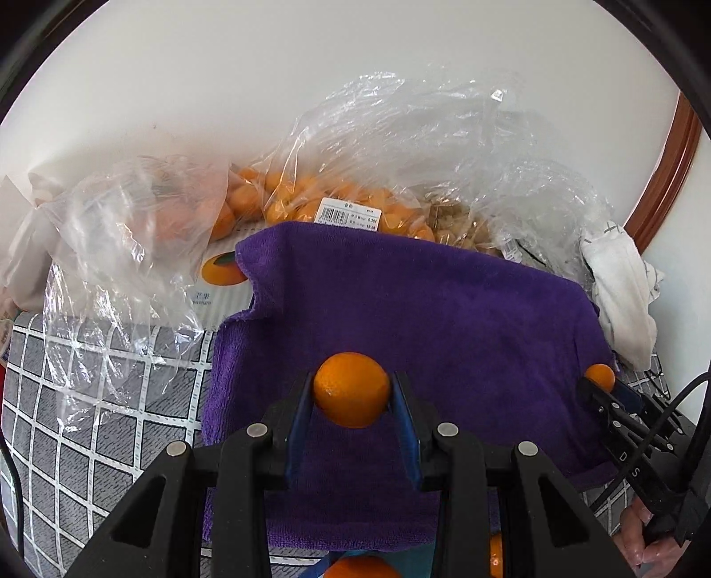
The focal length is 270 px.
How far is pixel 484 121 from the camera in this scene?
22.6cm

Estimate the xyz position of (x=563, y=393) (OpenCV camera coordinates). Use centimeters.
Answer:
(19.0, 7.6, 18.2)

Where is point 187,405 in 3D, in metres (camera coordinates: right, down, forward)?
(-0.101, 0.060, 0.139)

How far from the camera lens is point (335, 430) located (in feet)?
0.487

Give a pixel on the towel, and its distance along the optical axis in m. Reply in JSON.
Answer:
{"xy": [422, 320], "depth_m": 0.207}

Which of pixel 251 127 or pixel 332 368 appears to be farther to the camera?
pixel 251 127

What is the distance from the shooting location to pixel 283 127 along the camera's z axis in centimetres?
23.8

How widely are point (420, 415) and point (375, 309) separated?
0.125m

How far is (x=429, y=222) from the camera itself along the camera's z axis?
26.6 cm

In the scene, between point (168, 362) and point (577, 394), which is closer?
point (168, 362)

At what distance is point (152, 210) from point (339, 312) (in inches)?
6.73

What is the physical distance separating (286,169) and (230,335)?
173 millimetres

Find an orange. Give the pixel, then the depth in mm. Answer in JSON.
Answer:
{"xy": [352, 389], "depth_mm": 105}

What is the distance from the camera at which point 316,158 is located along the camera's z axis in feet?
0.766

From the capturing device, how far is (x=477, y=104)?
6.55 inches

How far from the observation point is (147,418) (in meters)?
0.129

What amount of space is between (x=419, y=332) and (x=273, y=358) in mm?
107

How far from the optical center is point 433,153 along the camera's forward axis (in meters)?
0.249
